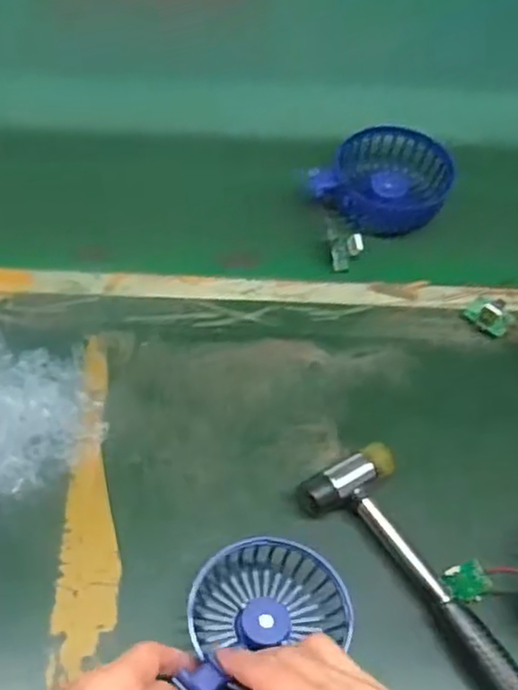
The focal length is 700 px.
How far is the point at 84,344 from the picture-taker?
19.56 inches

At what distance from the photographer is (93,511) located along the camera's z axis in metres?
0.424

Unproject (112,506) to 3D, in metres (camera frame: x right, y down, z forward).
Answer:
(-0.092, 0.103, 0.429)

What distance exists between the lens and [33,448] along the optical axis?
0.438m

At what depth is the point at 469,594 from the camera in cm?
41.3

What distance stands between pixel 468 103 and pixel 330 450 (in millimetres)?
425

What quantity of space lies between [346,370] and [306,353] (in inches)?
1.15

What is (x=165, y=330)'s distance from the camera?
0.512 m

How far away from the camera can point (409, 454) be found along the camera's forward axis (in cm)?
47.5

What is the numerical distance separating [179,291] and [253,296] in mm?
54

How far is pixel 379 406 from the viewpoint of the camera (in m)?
0.492

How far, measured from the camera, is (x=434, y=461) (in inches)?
18.71

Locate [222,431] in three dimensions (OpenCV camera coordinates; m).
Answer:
(-0.025, 0.060, 0.472)

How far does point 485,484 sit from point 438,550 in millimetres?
65

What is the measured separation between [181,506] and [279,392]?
0.347ft

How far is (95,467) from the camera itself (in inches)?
17.37

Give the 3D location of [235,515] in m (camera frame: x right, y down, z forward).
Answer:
(-0.014, 0.111, 0.444)
